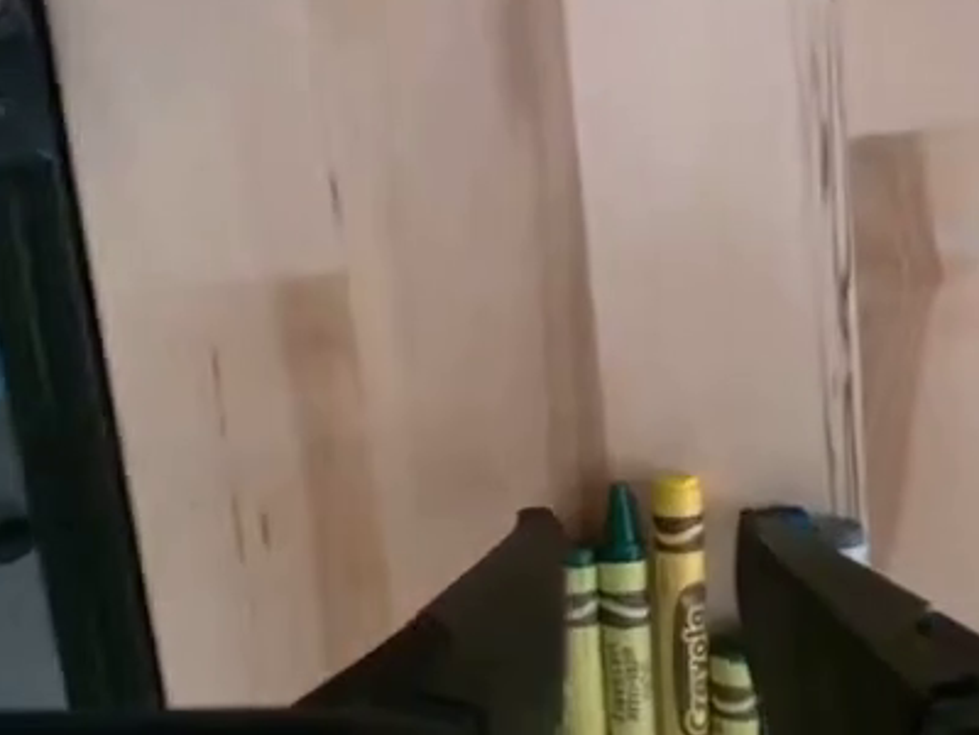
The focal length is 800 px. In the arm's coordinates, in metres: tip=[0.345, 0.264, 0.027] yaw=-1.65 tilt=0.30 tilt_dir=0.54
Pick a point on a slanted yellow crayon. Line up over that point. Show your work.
Slanted yellow crayon: at (679, 491)
Where the gripper would land: (675, 506)
Offset right in the picture ≈ 0.000 m
Offset up in the picture ≈ 0.002 m
Picture right, in the arm's axes = (cos(yaw), sin(yaw)) = (cos(-1.65), sin(-1.65)) = (-0.079, -0.997)
Picture up, in the arm's axes = (-sin(yaw), cos(yaw)) = (0.997, -0.079)
Move = offset right × picture right + offset up × picture up = 0.000 × (-0.079, -0.997) + 0.002 × (0.997, -0.079) = (0.002, 0.000) m
Goal = tip + move = (0.345, 0.264) + (0.002, 0.000) = (0.347, 0.264) m
Length of the move = √(0.002² + 0.000²) = 0.002 m
Already lined up (within 0.02 m)? 0.002 < 0.02, so yes
